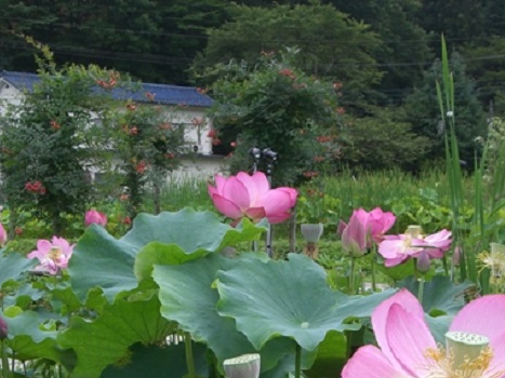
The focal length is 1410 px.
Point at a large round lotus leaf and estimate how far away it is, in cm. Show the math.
Position in the image: (289, 301)
Edges: (220, 293), (371, 312)
Span in the image = √((371 - 220)² + (312 - 293)²) = 152 px
Physical span ≈ 30.0 cm
Depth = focal length · physical span / span in the image = 1410 · 30.0 / 152 = 278.3 cm
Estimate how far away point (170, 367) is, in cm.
289.4
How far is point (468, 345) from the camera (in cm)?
243.9
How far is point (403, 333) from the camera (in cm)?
245.6
